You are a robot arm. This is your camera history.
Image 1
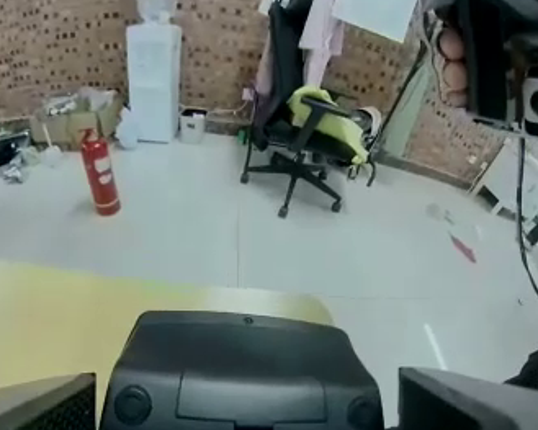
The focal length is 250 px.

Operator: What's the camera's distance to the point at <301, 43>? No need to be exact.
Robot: In camera coordinates, the point at <301, 43> has a depth of 1.3 m.
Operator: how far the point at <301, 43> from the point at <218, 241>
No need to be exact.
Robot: Straight-line distance, the point at <301, 43> to the point at <218, 241>: 1.2 m.
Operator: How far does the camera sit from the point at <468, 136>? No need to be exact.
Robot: Relative to the camera, the point at <468, 136> sits at a depth of 2.1 m.
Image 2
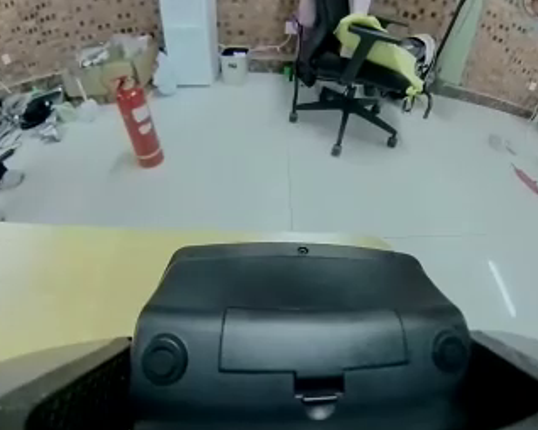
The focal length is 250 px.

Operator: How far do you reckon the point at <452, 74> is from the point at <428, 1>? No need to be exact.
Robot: In the real scene, the point at <452, 74> and the point at <428, 1> are separated by 0.6 m, point to point.
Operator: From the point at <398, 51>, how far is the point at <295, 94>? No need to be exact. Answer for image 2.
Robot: Taking depth into account, the point at <398, 51> and the point at <295, 94> are 0.7 m apart.
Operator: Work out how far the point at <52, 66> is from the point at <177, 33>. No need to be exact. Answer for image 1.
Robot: The Euclidean distance from the point at <52, 66> to the point at <177, 33> measures 1.2 m.
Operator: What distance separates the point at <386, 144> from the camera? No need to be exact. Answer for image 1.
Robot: Along the camera's viewing axis, the point at <386, 144> is 2.0 m out.
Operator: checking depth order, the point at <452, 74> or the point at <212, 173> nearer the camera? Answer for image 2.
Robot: The point at <452, 74> and the point at <212, 173> differ in depth, and the closer of them is the point at <212, 173>.
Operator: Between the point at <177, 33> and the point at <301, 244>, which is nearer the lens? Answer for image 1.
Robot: The nearer to the camera, of the point at <301, 244> and the point at <177, 33>, is the point at <301, 244>.
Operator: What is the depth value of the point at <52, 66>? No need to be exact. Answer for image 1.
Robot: The camera sees the point at <52, 66> at a depth of 1.6 m.
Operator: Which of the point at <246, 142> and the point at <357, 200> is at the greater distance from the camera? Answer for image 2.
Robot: Of the point at <246, 142> and the point at <357, 200>, the one with the larger depth is the point at <246, 142>.
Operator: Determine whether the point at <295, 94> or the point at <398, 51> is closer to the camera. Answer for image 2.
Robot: Of the point at <295, 94> and the point at <398, 51>, the shallower in depth is the point at <398, 51>.
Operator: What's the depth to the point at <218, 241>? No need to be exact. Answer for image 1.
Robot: The distance between the lens and the point at <218, 241> is 1.2 m.
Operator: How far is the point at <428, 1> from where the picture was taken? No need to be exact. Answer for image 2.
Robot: The distance between the camera and the point at <428, 1> comes out to 1.4 m.
